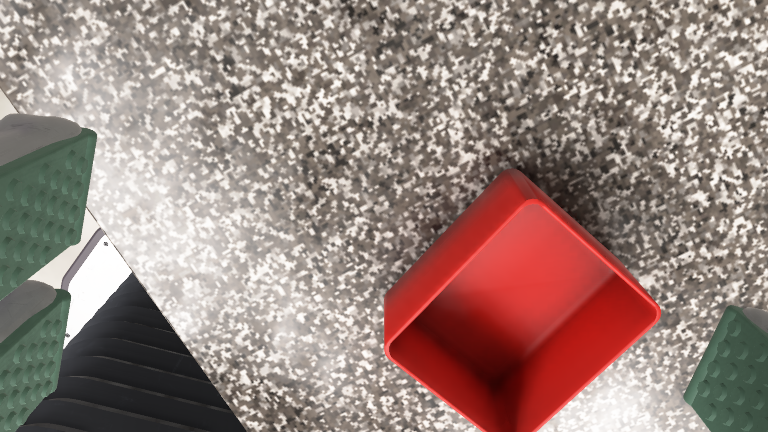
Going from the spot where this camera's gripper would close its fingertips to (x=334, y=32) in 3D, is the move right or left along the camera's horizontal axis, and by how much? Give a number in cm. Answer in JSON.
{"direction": "left", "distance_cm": 3.3}

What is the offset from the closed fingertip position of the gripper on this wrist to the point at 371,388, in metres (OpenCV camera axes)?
(-0.010, 0.112, 0.417)

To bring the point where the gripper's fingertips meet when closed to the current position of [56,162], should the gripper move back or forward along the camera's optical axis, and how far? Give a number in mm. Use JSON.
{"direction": "back", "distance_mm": 25}

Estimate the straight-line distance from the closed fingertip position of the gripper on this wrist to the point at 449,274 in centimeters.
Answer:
30.8

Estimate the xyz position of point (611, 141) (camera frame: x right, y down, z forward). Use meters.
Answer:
(0.158, -0.052, 0.484)

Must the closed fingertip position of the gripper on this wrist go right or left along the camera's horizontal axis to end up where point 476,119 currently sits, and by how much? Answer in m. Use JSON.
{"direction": "right", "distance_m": 0.063}

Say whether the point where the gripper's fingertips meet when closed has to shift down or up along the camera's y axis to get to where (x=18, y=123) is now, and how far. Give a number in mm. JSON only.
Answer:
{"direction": "up", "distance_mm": 37}

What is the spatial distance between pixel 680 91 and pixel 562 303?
0.171 metres

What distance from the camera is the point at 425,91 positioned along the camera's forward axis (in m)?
0.473

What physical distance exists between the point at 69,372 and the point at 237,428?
20.0 centimetres

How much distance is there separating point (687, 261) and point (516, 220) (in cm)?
13.3

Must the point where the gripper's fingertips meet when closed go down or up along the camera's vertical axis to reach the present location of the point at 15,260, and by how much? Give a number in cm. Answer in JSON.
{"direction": "up", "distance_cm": 1.7}

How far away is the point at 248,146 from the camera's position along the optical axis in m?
0.484

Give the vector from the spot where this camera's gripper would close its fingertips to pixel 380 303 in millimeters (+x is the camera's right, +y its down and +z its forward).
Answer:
(-3, 42, 395)

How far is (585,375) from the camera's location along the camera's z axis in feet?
1.500

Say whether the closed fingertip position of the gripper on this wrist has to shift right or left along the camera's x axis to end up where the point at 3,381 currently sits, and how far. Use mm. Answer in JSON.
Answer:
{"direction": "left", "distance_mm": 57}

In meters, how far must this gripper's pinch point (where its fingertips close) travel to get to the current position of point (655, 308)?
0.354

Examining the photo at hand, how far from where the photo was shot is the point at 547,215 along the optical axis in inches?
19.57

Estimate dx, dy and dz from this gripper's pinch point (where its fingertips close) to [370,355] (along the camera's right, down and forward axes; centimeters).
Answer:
(-1.1, 8.4, 40.8)

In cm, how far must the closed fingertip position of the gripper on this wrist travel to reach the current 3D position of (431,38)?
36.5
